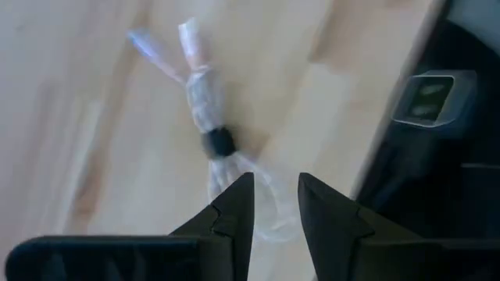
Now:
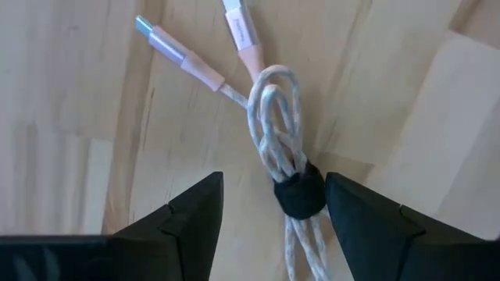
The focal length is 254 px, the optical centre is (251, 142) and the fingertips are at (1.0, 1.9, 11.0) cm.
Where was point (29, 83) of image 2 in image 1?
[57, 58]
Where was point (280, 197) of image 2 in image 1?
[204, 145]
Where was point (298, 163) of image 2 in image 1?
[218, 125]
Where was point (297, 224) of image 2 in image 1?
[216, 165]
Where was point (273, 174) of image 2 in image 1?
[200, 129]
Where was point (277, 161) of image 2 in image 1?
[204, 121]
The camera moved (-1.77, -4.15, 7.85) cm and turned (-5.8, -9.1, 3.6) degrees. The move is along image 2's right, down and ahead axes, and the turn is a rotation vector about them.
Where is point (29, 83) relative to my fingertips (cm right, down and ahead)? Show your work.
Same point in image 1: (57, 58)
Lens distortion: small
With the camera's turn undone = (57, 58) rotated by (5.8, 9.1, -3.6) degrees = (104, 49)
Parallax in x = 104 - 29 = 75 px
Pixels from centre = 104 - 251 = -147 px
Depth = (focal length * move right - pixels from centre * move ahead) / parallax = (254 * (-1.77) - (-147) * 7.85) / 75 = (-449.58 - (-1153.95)) / 75 = 704.37 / 75 = 9.4 cm
Right of the camera: about -8.4 cm
Down from the camera: about -2.2 cm
Offset = (right, down, depth) - fingertips = (-8.4, -2.2, 9.4) - (1.0, 1.9, 11.0) = (-9.4, -4.1, -1.6) cm
Between the fingers? no
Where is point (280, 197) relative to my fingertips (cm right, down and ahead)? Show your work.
Same point in image 1: (204, 145)
Lens distortion: small
With the camera's turn undone = (204, 145) rotated by (5.8, 9.1, -3.6) degrees = (244, 121)
Parallax in y = 121 - 197 = -76 px
Pixels from centre = 121 - 142 = -21 px
Depth = (focal length * move down - pixels from centre * move ahead) / parallax = (254 * (-4.15) - (-21) * 7.85) / (-76) = (-1054.1 - (-164.85)) / (-76) = -889.25 / (-76) = 11.7 cm
Right of the camera = (x - centre x) * depth / focal length = (280 - 251) * 11.7 / 254 = 1.3 cm
Down from the camera = (y - centre y) * depth / focal length = (197 - 142) * 11.7 / 254 = 2.5 cm
Offset = (right, down, depth) - fingertips = (1.3, 2.5, 11.7) - (1.0, 1.9, 11.0) = (0.3, 0.6, 0.7) cm
Between the fingers? yes
